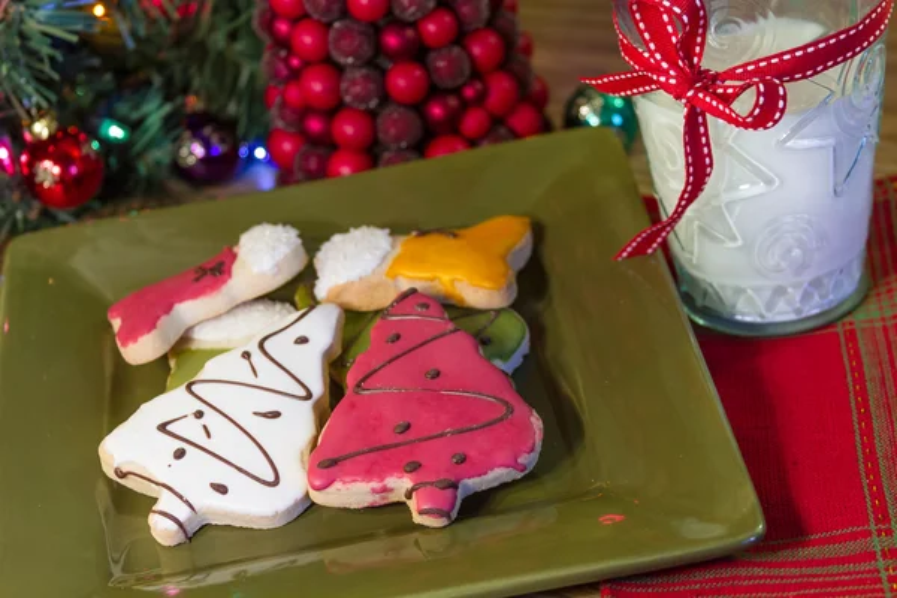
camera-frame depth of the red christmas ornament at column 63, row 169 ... 66.5 centimetres
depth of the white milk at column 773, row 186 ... 54.2 centimetres
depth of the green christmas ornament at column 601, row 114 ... 71.3 centimetres
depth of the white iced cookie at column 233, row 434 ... 54.2 centimetres
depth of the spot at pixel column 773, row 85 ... 49.5 centimetres
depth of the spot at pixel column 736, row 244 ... 56.5 centimetres
